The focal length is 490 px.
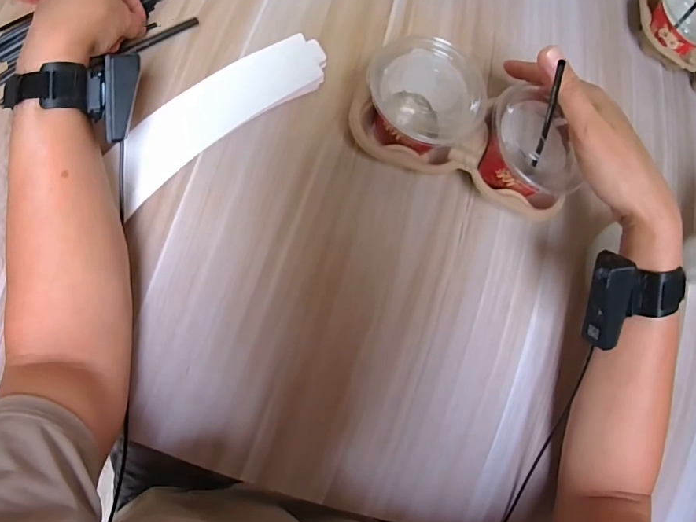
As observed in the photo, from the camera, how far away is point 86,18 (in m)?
0.29

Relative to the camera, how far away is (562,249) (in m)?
0.47

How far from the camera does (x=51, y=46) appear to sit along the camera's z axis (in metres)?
0.27

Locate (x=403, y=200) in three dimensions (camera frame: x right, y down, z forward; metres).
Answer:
(0.051, -0.055, 0.444)

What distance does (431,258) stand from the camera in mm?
442

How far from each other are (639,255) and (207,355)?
357 mm

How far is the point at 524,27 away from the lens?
50.0cm

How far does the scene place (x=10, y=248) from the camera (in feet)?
0.96

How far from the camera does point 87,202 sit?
12.19 inches

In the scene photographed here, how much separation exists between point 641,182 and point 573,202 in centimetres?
16.6

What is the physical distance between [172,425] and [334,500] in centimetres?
15.9

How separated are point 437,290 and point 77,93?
1.118 ft

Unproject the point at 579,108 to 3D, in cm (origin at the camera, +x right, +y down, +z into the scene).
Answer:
(17.2, -10.4, 31.0)

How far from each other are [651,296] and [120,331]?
1.326 feet

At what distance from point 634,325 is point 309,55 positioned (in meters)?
0.37

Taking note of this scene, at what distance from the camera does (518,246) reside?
45.4 centimetres

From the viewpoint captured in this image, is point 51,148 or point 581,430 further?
point 581,430

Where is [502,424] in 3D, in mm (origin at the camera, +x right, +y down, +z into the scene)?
(152, 153, 428)

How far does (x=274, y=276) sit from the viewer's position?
41.7 centimetres
